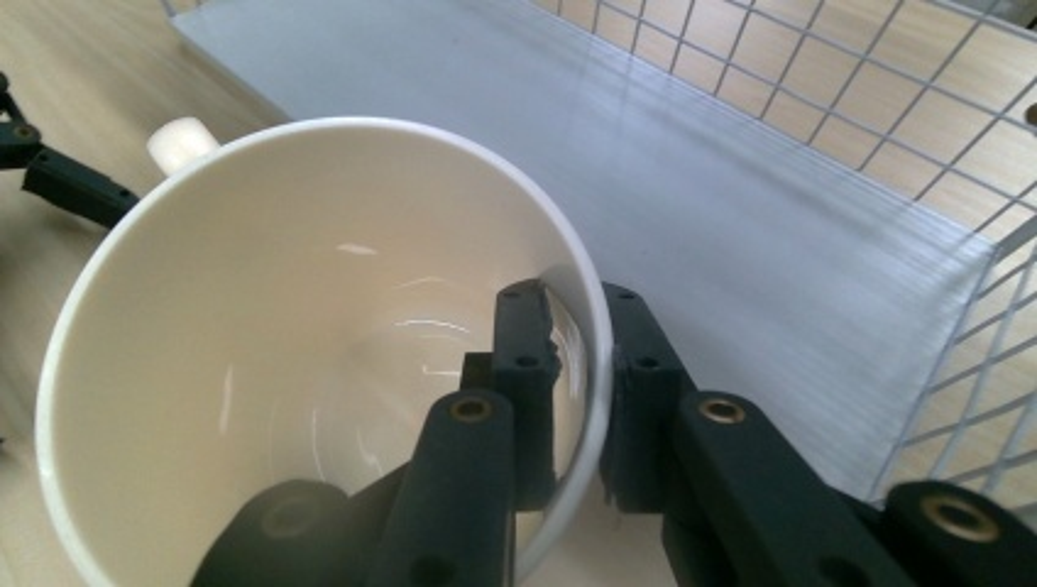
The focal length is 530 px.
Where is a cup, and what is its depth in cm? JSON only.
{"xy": [275, 319], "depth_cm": 15.8}
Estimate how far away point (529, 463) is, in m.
0.08
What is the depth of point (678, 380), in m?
0.08
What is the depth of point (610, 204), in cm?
22.4
